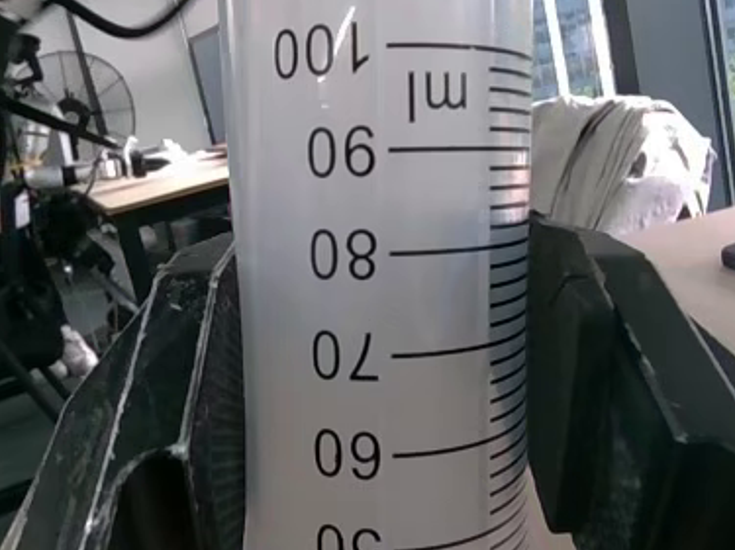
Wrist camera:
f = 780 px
Measured from the camera, the graduated barrel at pixel (392,269) is 7.6cm away.
Between the graduated barrel at pixel (392,269) and the surface at (314,412), the distance is 1.7cm.
Between the surface at (95,396) and the surface at (216,259), the distance is 2.2cm.
The distance from the camera to the surface at (95,396) is 6.5cm.
The distance from the camera to the surface at (230,321) is 7.7cm.
The vector from the surface at (230,321) to the surface at (637,412) has a length of 3.8cm.
From the surface at (269,400) to the surface at (616,429) it is 3.4cm.
